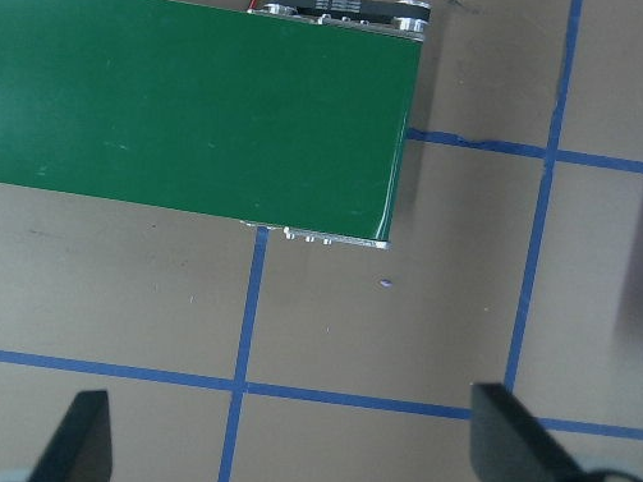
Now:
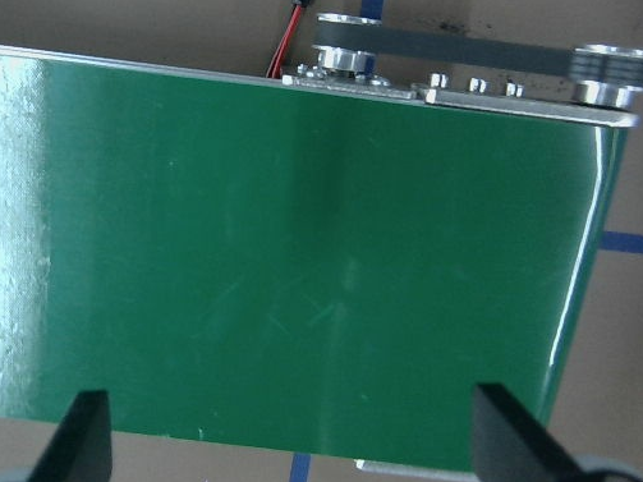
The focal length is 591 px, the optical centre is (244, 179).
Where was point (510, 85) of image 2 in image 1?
[362, 20]
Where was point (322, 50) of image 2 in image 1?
[269, 6]
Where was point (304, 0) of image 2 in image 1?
out of view
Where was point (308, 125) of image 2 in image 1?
[261, 33]
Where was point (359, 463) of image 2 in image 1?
[287, 232]
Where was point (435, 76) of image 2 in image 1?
[325, 14]
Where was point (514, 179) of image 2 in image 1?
[365, 65]
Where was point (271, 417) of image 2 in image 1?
[239, 198]
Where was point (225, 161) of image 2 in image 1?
[218, 50]
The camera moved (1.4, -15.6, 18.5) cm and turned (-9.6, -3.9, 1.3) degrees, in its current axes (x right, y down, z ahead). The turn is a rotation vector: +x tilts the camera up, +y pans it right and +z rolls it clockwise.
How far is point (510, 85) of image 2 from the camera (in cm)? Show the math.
In image 1: (362, 20)
Lens distortion: small
Corrected for the turn = (362, 20) rotated by (9.6, 3.9, -1.3) degrees = (408, -99)
Disparity in y = -99 − 85 = -184 px
Pixels from centre = -99 − 179 = -278 px
Depth = (focal length × move down − pixels from centre × move ahead) / disparity = (591 × (-15.6) − (-278) × 18.5) / (-184) = (-9219.6 − (-5143)) / (-184) = -4076.6 / (-184) = 22.2 cm
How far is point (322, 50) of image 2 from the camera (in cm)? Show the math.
In image 1: (269, 6)
Lens distortion: small
Corrected for the turn = (269, 6) rotated by (9.6, 3.9, -1.3) degrees = (307, -111)
Disparity in y = -111 − 50 = -161 px
Pixels from centre = -111 − 179 = -290 px
Depth = (focal length × move down − pixels from centre × move ahead) / disparity = (591 × (-15.6) − (-290) × 18.5) / (-161) = (-9219.6 − (-5365)) / (-161) = -3854.6 / (-161) = 23.9 cm
